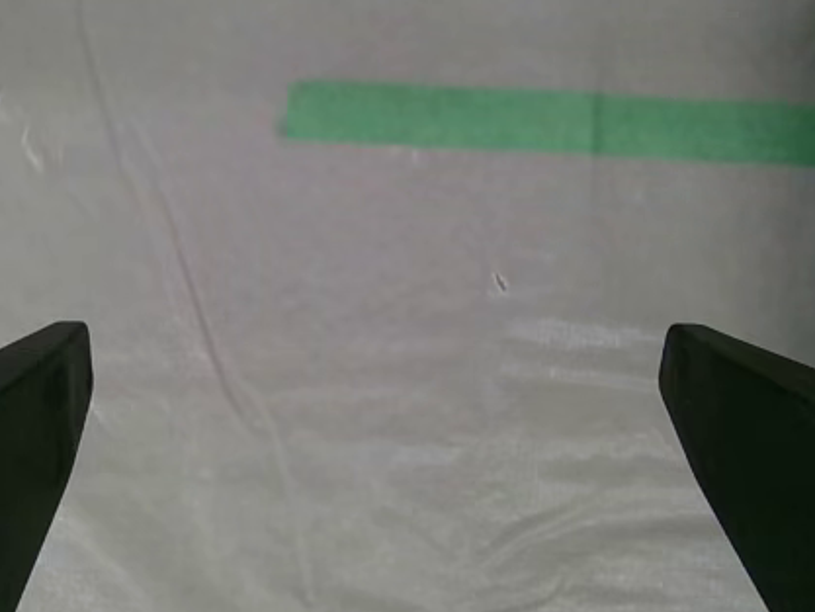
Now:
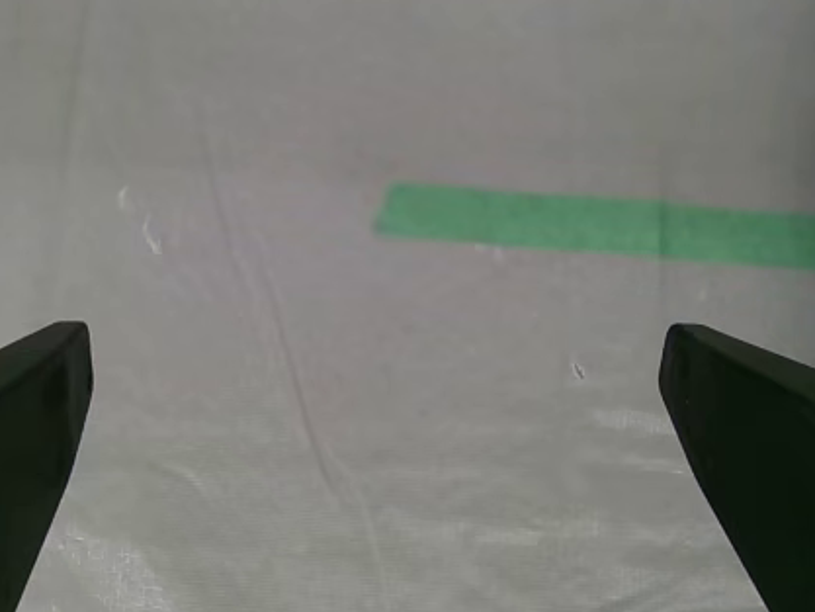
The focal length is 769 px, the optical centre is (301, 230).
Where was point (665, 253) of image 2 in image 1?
[599, 149]
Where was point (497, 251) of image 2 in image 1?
[413, 153]
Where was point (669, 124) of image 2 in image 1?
[609, 2]
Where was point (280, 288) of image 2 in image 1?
[176, 202]
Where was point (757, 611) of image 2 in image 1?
[678, 519]
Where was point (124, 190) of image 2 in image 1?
out of view
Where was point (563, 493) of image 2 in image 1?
[482, 410]
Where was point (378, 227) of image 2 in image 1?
[281, 131]
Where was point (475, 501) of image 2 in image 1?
[389, 420]
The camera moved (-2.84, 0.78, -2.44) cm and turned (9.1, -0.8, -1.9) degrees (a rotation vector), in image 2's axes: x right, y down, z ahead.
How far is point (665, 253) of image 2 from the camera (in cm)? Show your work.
Same point in image 1: (599, 149)
Lens distortion: small
With the camera's turn undone = (599, 149) rotated by (-9.1, 0.8, 1.9) degrees = (611, 281)
Parallax in x = 611 − 665 = -54 px
Pixels from centre = 611 − 301 = 310 px
Depth = (focal length × move right − pixels from centre × move ahead) / parallax = (769 × (-2.84) − 310 × (-2.44)) / (-54) = (-2183.96 − (-756.4)) / (-54) = -1427.56 / (-54) = 26.4 cm
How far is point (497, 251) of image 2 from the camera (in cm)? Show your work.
Same point in image 1: (413, 153)
Lens distortion: small
With the camera's turn undone = (413, 153) rotated by (-9.1, 0.8, 1.9) degrees = (424, 279)
Parallax in x = 424 − 497 = -73 px
Pixels from centre = 424 − 301 = 123 px
Depth = (focal length × move right − pixels from centre × move ahead) / parallax = (769 × (-2.84) − 123 × (-2.44)) / (-73) = (-2183.96 − (-300.12)) / (-73) = -1883.84 / (-73) = 25.8 cm
